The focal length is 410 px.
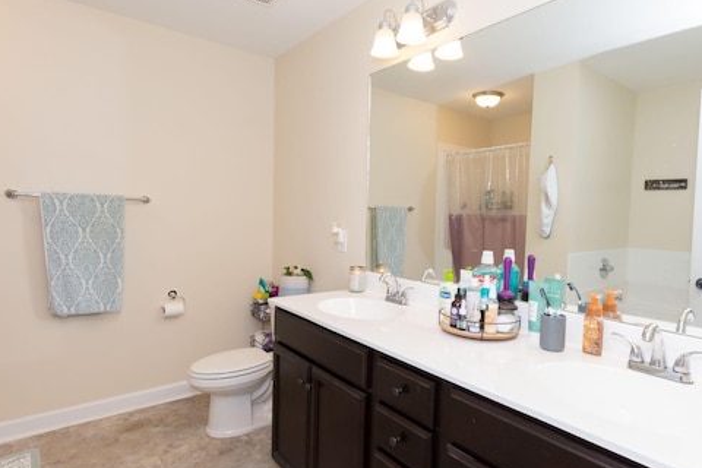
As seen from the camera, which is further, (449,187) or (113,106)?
(113,106)

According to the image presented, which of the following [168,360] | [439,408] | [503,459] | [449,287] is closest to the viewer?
[503,459]

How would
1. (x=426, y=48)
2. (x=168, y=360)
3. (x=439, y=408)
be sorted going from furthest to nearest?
(x=168, y=360) > (x=426, y=48) > (x=439, y=408)

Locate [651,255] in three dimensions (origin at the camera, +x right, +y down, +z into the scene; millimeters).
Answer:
(931, 65, 1187)

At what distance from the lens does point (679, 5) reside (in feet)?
3.65

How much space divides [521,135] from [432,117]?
1.70 feet

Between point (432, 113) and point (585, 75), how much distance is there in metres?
0.73

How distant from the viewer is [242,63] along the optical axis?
3.02 metres

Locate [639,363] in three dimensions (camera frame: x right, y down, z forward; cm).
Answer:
(81, 36, 107)

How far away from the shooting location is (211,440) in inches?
92.8

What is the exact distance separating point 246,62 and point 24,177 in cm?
154

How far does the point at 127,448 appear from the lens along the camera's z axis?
7.56ft

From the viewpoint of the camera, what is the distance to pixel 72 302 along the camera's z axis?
2.48 meters

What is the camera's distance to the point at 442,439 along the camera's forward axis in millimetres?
1090

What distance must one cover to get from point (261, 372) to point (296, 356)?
27.1 inches

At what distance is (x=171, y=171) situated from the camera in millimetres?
2814

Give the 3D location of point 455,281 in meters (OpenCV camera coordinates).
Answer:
(0.48, 0.21, 1.80)

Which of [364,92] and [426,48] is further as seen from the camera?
[364,92]

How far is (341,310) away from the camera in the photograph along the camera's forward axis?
2.03 meters

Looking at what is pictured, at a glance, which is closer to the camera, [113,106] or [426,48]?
[426,48]

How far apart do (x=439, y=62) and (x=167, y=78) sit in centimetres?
184

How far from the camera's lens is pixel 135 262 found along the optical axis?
8.93ft

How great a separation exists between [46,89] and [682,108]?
299 cm
